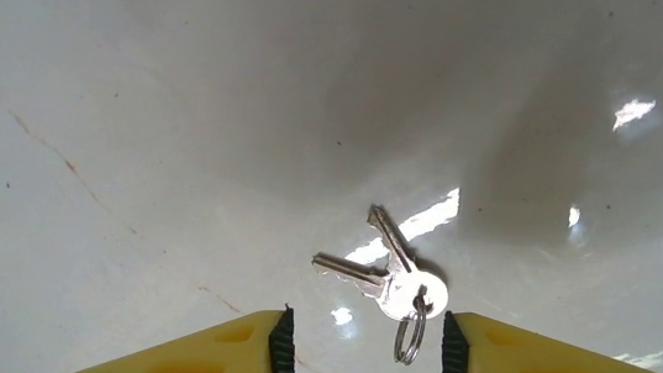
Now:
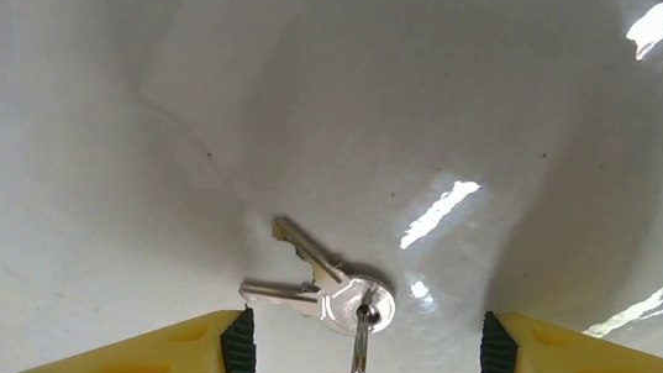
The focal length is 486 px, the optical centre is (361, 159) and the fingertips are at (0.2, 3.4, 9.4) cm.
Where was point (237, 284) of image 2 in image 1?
[311, 256]
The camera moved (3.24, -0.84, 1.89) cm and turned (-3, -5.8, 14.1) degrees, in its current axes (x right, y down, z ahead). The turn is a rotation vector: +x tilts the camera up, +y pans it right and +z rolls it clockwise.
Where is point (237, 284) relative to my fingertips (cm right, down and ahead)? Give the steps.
Match in image 1: (311, 256)
Lens distortion: small
Corrected for the turn = (311, 256) rotated by (3, 5.8, -14.1) degrees = (382, 233)
Disparity in x = 382 − 237 = 145 px
Pixels from centre = 382 − 361 = 21 px
Depth = (focal length × move right − pixels from centre × move ahead) / disparity = (486 × 3.24 − 21 × 1.89) / 145 = (1574.64 − 39.69) / 145 = 1534.95 / 145 = 10.6 cm
Right of the camera = (x − centre x) × depth / focal length = (237 − 361) × 10.6 / 486 = -2.7 cm
Down from the camera = (y − centre y) × depth / focal length = (284 − 159) × 10.6 / 486 = 2.7 cm
From the fingertips = (right, down, depth) − fingertips = (-2.7, 2.7, 10.6) − (0.2, 3.4, 9.4) = (-2.9, -0.7, 1.2) cm
If I closed now, would that point be between the fingertips? maybe
